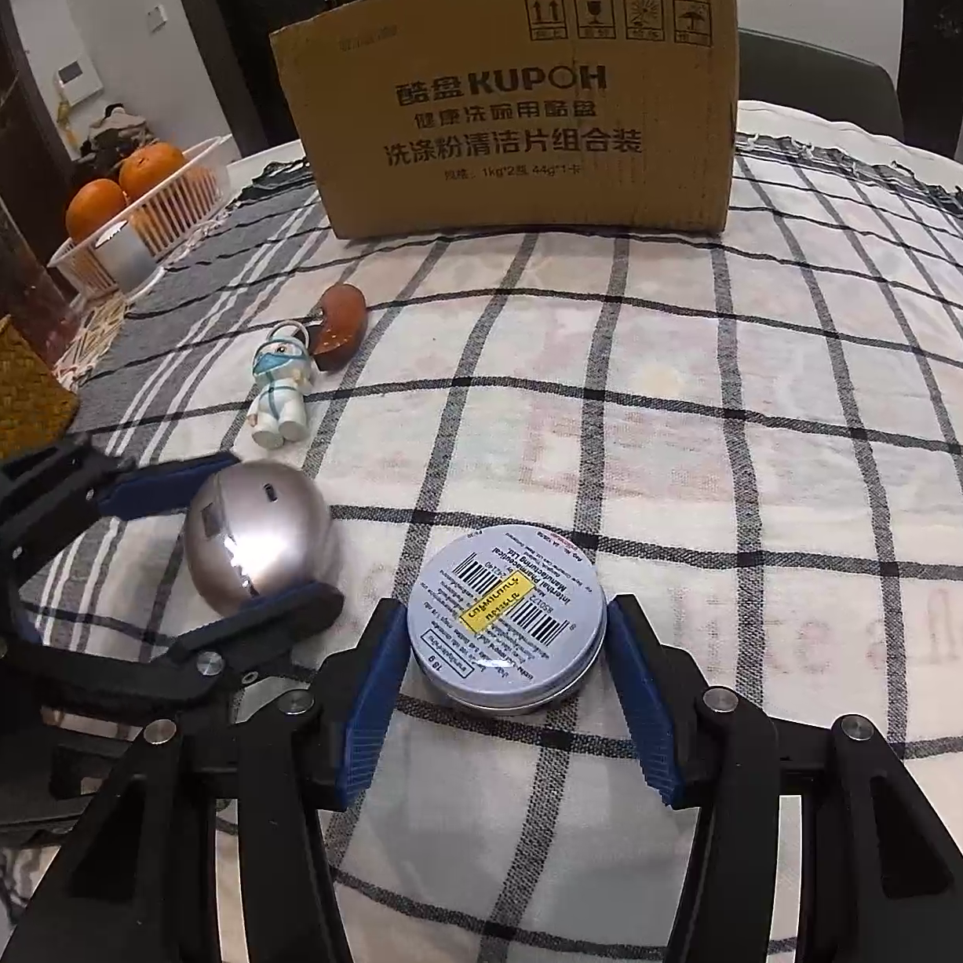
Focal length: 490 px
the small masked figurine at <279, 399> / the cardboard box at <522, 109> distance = 173 mm
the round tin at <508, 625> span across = 48 mm
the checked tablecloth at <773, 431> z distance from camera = 153 mm
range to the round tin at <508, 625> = 109 mm
